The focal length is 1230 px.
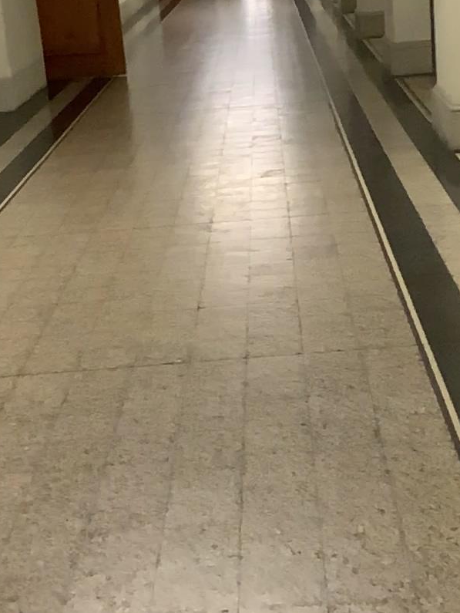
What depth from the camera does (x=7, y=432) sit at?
152 inches

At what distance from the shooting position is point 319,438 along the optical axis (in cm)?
364

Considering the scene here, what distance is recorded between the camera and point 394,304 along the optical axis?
4738mm

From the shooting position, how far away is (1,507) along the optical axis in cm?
336

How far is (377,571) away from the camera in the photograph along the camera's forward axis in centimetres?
289

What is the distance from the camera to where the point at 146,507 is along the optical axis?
329cm

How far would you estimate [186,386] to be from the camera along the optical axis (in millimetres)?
4113
